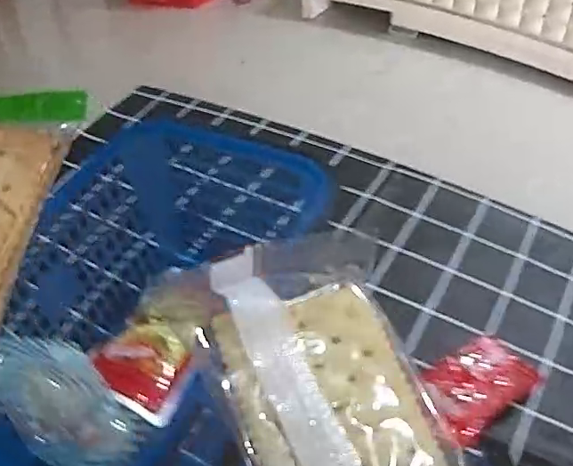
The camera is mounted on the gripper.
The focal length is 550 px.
depth from camera for the blue basket at [187, 214]
[A] 17.1 inches [B] 36.7 inches [C] 8.0 inches
Answer: A
Distance, the blue basket at [187, 214] to pixel [505, 279]?
[A] 15.5 inches [B] 6.8 inches [C] 10.3 inches [D] 4.5 inches
Answer: C
Depth check: is pixel [413, 157] in front of pixel [317, 368] from the camera's point of view?
[A] Yes [B] No
Answer: B
